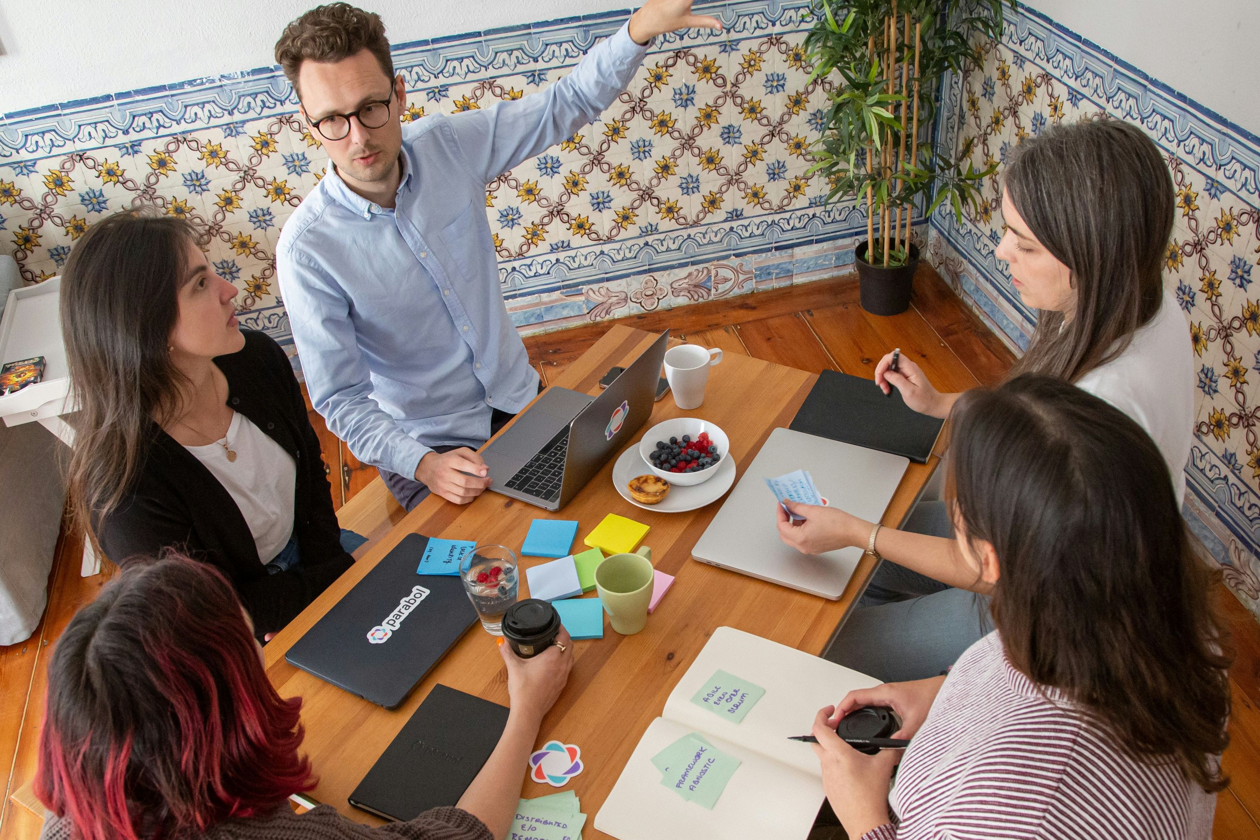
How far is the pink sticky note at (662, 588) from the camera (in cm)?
141.6
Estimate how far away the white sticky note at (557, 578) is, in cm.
143.8
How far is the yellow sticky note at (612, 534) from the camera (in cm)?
151.2
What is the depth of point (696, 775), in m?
1.153
